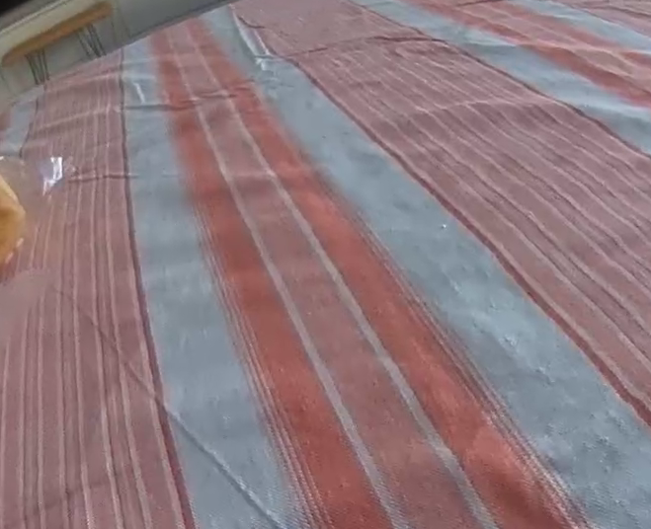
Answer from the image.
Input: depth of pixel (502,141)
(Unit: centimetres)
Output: It's roughly 24 cm from the lens.
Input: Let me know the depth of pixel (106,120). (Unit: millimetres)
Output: Depth: 392 mm.
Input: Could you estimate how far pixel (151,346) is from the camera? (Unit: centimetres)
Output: It's roughly 20 cm from the lens.
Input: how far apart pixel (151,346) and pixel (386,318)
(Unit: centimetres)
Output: approx 8 cm
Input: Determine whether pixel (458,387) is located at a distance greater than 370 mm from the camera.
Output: no
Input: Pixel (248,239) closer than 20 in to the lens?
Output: yes
